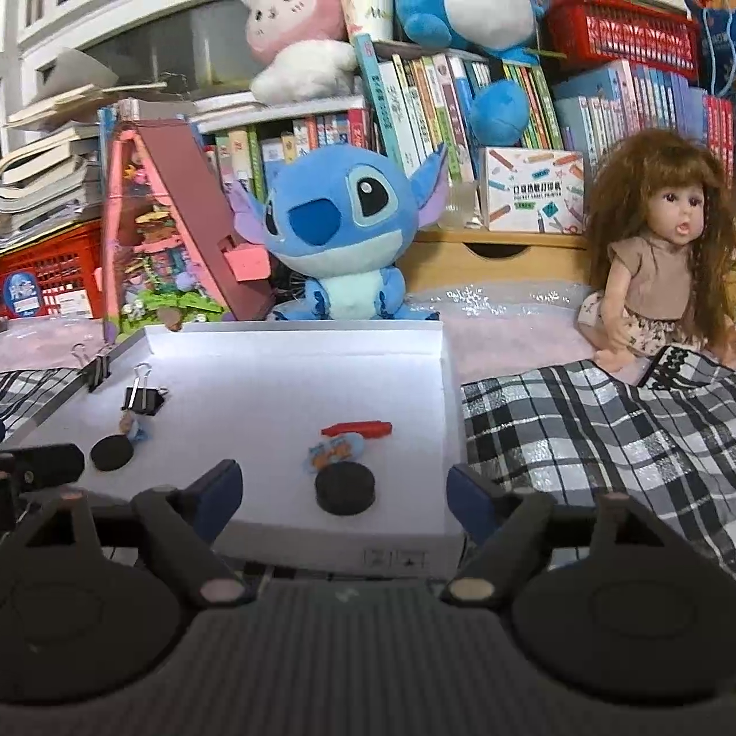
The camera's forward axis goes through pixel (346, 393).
Where would the long-haired doll be in the camera's coordinate system (x right, y forward, z up)? Give x, y, z in inches.

(11.9, 12.4, 4.7)

Determine the 3D coordinates of the blue-and-white plush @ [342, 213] in the camera frame, defined as x right, y forward, z up, and express them in inches.

(-0.2, 13.1, 4.8)

Tell me the x, y and z of the black disc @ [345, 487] as seen from the camera, in inches, with x right, y forward, z up.

(0.0, 8.9, -2.6)

